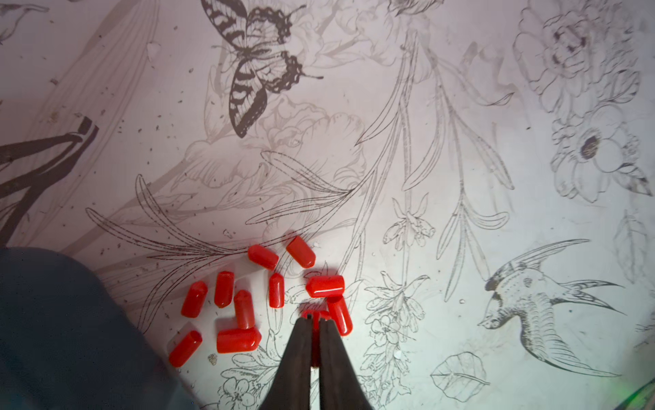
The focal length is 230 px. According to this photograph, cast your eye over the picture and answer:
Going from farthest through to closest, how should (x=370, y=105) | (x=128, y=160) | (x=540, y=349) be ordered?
(x=540, y=349) → (x=370, y=105) → (x=128, y=160)

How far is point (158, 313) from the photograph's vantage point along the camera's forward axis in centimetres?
12.6

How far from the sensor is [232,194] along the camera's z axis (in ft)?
0.439

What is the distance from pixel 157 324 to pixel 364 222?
0.131 meters

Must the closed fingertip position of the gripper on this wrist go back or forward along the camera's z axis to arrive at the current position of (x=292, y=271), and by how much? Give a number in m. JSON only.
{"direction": "forward", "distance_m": 0.046}

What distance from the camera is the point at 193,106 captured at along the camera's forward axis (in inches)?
5.11

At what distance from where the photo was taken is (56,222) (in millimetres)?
116

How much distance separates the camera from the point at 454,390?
0.540 ft

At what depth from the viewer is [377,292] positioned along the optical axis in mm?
152

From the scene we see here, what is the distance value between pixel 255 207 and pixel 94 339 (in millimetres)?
103

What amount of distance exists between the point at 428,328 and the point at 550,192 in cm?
14.4

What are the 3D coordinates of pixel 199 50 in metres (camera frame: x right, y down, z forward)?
(-0.066, -0.080, 0.130)

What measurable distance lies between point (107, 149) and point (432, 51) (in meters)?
0.210

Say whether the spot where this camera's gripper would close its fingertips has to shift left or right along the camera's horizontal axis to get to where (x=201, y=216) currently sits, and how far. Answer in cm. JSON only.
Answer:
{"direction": "left", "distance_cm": 6.5}

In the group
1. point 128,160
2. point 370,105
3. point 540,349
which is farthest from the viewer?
point 540,349

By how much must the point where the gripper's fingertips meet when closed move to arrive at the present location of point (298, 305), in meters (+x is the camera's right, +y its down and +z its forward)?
(-0.011, 0.009, 0.046)

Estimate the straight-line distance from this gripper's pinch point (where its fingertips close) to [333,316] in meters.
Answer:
0.049

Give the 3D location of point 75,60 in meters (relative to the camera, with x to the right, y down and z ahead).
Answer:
(-0.123, -0.068, 0.118)

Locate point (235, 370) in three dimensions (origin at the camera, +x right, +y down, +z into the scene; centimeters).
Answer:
(-4.7, 9.2, 13.4)

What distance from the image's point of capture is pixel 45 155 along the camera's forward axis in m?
0.115

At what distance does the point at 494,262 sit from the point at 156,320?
227mm

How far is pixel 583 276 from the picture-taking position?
191 mm

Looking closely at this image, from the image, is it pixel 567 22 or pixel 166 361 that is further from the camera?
pixel 567 22

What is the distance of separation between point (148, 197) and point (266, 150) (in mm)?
68

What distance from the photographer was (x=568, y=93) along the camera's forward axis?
0.189 meters

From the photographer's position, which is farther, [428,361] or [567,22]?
[567,22]
